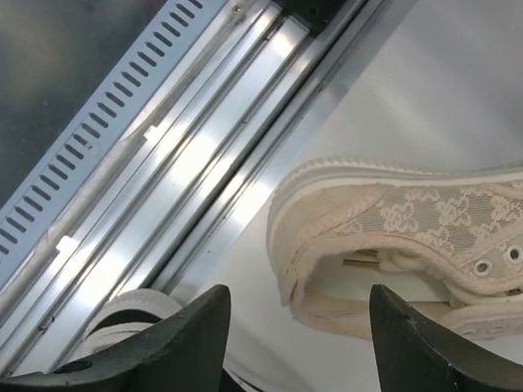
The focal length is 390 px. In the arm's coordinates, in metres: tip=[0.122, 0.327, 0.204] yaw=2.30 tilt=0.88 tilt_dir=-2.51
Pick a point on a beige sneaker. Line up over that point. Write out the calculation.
Beige sneaker: pixel (511, 249)
Where the gripper would land: (291, 286)
Offset right in the image: about 0.099 m
Offset up in the image: about 0.016 m
Image right, in the arm's axes = (cos(yaw), sin(yaw)) = (cos(2.30), sin(2.30)) = (-0.666, 0.746)
Image up, in the arm's axes = (-sin(yaw), cos(yaw)) = (-0.746, -0.666)
Move = offset right * image right + offset up * image up = 0.099 * (-0.666, 0.746) + 0.016 * (-0.746, -0.666) = (-0.078, 0.063) m
Target = tip + move = (0.122, 0.327) + (-0.078, 0.063) = (0.044, 0.390) m
Distance to move = sqrt((-0.078)^2 + 0.063^2) = 0.100 m
Lined up before moving (within 0.02 m)? 0.100 >= 0.02, so no
